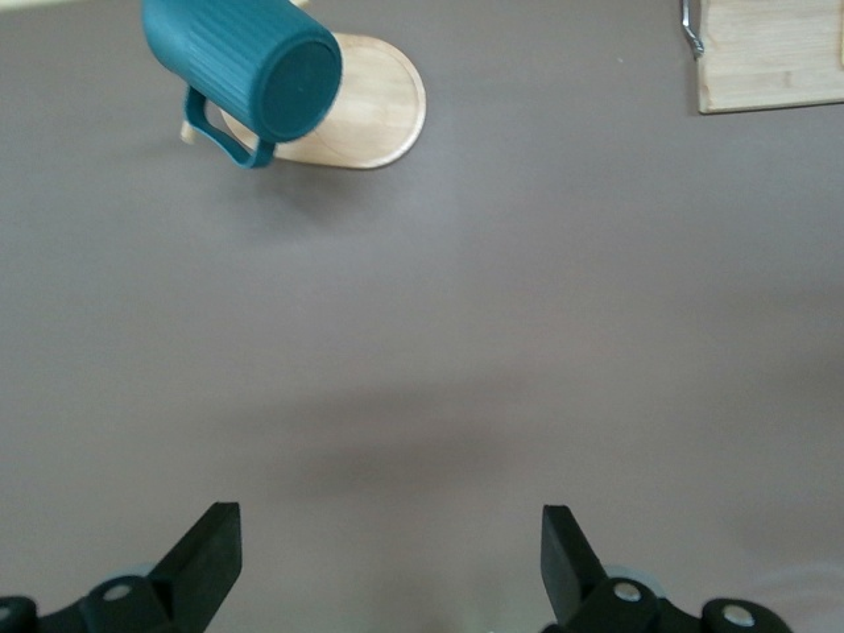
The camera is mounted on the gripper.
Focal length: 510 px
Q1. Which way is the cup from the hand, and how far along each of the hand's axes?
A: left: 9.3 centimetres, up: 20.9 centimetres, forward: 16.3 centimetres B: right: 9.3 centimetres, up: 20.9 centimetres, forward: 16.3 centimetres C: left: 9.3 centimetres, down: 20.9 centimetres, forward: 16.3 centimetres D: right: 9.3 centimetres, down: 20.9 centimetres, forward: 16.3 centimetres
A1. A

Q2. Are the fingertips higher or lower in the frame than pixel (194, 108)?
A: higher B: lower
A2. B

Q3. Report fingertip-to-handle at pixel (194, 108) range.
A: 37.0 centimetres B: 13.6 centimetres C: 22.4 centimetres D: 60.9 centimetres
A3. A

